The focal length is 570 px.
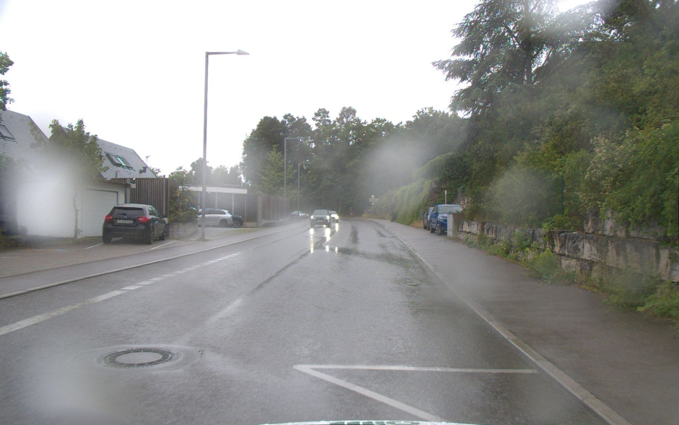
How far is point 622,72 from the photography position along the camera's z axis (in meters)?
18.8

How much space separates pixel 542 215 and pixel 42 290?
1256 cm

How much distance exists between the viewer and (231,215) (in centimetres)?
4595

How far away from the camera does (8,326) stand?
7.23m

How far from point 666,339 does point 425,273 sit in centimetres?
806

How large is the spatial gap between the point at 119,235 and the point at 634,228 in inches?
706

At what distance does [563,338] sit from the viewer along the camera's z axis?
6.85 m

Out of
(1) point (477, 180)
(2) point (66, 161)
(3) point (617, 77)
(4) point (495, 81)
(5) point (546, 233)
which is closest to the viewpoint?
(5) point (546, 233)

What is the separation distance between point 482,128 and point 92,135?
17.6 metres

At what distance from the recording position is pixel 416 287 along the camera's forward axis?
11.9 m

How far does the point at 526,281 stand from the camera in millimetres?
11906

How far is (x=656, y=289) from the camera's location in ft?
27.9

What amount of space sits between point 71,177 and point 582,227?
17665 mm

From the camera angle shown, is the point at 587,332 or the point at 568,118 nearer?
the point at 587,332

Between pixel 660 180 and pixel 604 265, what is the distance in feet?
8.54

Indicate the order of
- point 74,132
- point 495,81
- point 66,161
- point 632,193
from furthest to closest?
point 495,81 > point 74,132 > point 66,161 > point 632,193

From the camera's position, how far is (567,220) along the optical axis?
1454 centimetres

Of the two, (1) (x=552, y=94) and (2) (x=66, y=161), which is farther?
(1) (x=552, y=94)

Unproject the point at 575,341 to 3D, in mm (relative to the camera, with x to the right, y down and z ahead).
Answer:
(2694, 1473, 6688)

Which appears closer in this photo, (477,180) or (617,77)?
(617,77)

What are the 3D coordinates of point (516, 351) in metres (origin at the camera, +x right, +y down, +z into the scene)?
(1.96, 1.55, 6.52)

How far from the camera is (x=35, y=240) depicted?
21.6 meters

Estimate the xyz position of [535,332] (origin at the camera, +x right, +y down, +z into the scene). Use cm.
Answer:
(242, 148, 723)
